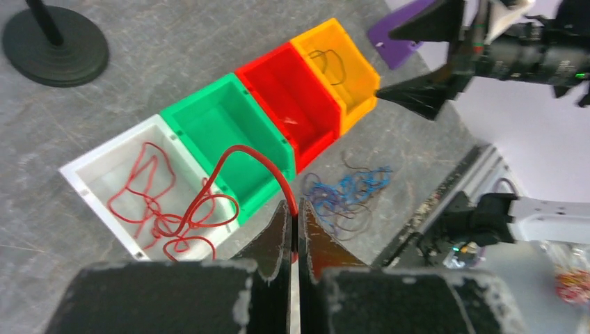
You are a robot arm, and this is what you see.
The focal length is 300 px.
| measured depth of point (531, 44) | 29.6 cm |
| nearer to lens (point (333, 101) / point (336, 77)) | point (333, 101) |
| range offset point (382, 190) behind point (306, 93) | 7.9 cm |
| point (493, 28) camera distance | 27.7 cm |
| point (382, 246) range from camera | 56.7 cm |
